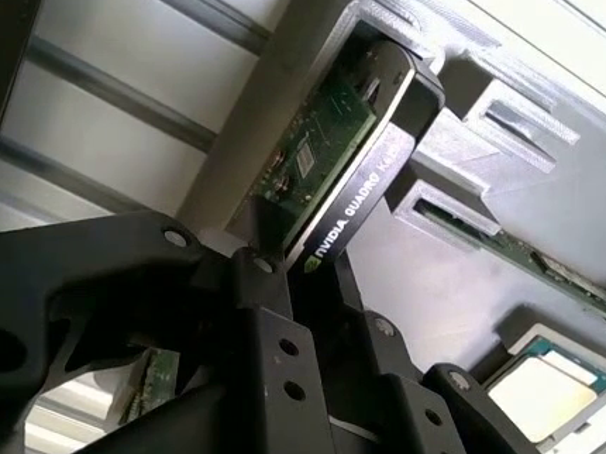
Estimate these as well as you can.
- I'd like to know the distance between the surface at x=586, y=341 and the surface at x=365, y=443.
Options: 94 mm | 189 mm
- 189 mm
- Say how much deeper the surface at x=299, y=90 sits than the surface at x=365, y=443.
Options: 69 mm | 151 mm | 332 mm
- 69 mm
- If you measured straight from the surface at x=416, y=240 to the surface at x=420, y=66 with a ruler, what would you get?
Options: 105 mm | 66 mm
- 105 mm
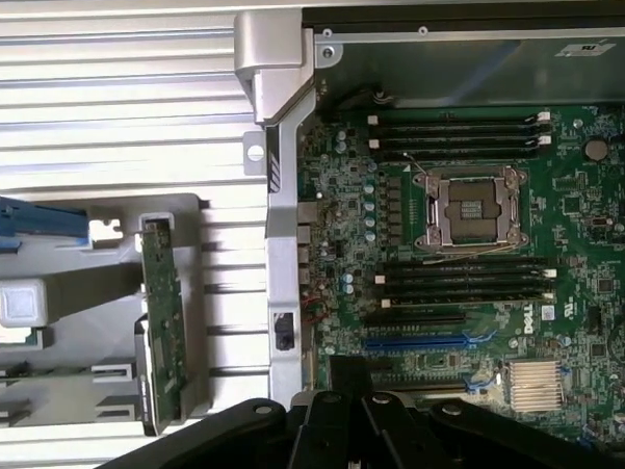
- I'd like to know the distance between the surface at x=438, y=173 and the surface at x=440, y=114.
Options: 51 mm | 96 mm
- 51 mm
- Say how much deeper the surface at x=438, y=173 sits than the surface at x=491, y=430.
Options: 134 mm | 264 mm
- 264 mm
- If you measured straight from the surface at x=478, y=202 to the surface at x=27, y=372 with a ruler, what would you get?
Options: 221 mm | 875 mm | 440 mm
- 440 mm
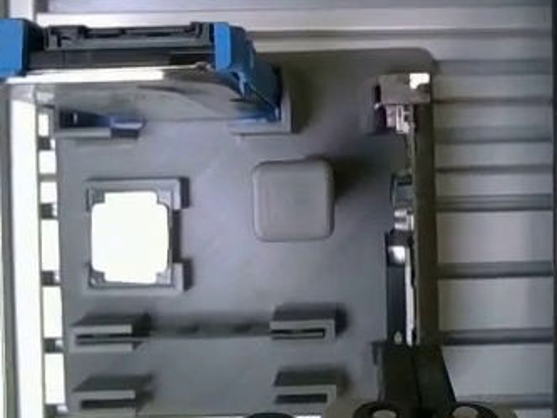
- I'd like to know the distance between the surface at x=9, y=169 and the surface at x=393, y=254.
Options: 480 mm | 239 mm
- 239 mm
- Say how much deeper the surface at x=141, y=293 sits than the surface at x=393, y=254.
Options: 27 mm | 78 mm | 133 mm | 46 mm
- 78 mm
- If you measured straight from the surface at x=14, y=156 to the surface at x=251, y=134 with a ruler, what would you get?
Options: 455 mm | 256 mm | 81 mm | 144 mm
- 144 mm
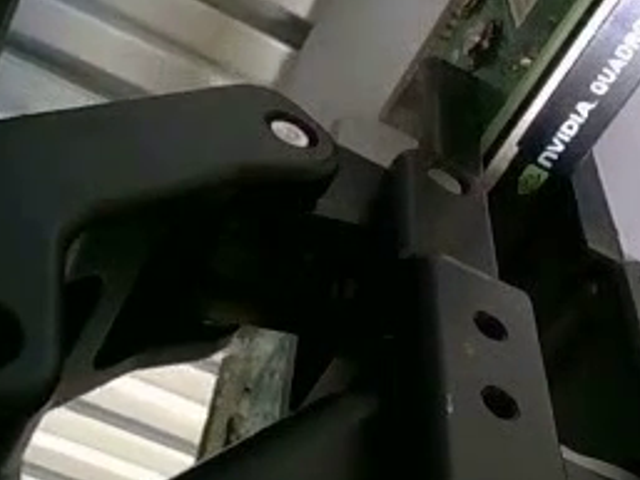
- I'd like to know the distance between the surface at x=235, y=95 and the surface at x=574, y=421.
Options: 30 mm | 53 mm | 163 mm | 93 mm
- 53 mm
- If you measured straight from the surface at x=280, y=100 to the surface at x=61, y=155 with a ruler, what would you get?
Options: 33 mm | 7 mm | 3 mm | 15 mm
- 33 mm
